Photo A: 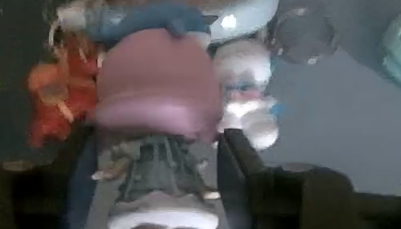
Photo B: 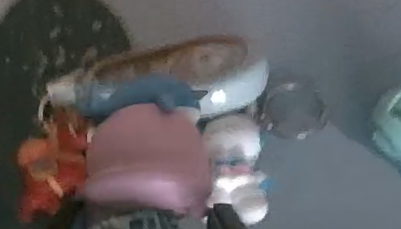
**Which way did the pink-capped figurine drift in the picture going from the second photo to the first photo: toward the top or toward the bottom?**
Toward the top

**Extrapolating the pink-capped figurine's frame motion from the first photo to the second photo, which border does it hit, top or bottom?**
Bottom

